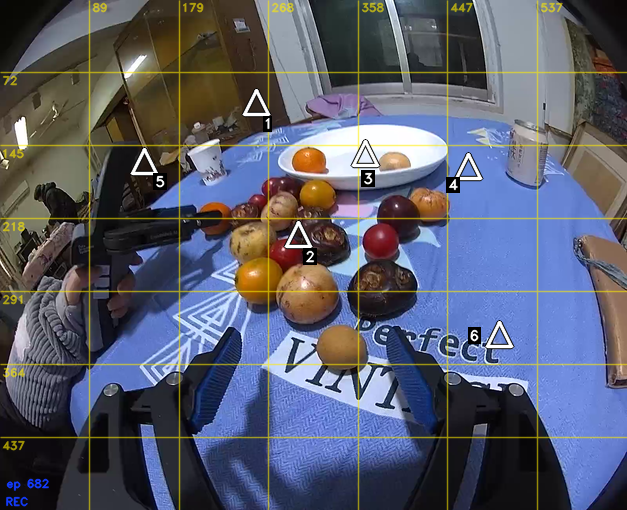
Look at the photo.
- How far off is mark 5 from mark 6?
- Approximately 218.5 cm.
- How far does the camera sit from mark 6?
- About 12.2 cm.
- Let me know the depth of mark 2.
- 22.9 cm.
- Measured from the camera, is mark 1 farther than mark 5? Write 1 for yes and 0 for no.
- 0
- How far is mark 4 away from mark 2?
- I get 28.8 cm.
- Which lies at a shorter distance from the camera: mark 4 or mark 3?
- mark 4
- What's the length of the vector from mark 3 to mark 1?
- It comes to 117.0 cm.
